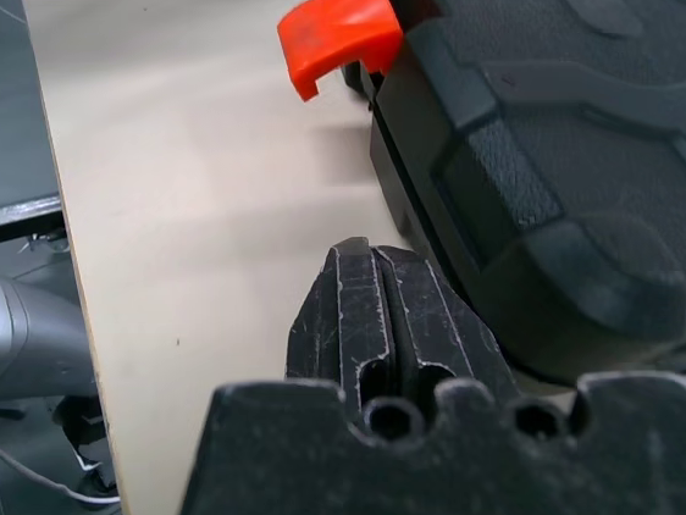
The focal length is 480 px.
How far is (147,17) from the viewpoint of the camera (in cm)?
21.3

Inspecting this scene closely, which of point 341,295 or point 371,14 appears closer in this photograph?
point 341,295

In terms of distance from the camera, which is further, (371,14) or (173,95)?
(173,95)

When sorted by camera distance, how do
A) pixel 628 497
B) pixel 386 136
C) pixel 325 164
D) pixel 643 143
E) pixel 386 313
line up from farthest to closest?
pixel 325 164
pixel 386 136
pixel 643 143
pixel 386 313
pixel 628 497

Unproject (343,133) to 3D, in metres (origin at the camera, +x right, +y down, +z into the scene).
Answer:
(0.000, -0.050, 0.192)

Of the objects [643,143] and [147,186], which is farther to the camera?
[147,186]

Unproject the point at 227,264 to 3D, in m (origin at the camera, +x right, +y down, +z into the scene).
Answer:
(-0.038, 0.002, 0.160)

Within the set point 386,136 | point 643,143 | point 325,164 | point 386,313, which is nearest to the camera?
point 386,313

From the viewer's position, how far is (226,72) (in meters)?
0.201

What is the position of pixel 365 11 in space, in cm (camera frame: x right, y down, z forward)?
(0.6, -7.0, 13.5)

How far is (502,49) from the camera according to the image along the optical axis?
12.4 cm

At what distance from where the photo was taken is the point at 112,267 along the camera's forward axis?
15.6 cm

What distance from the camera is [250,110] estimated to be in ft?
0.631

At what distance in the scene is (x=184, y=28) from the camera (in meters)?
0.212

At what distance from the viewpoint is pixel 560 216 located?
0.347ft

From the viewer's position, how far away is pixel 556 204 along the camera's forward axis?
107 millimetres

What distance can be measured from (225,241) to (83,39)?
12.1 centimetres

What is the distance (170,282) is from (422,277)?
9.7 cm

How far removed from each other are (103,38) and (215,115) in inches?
2.67

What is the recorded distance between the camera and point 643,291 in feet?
0.337

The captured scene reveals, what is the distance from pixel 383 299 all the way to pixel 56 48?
0.201 meters

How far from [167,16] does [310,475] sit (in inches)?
8.80
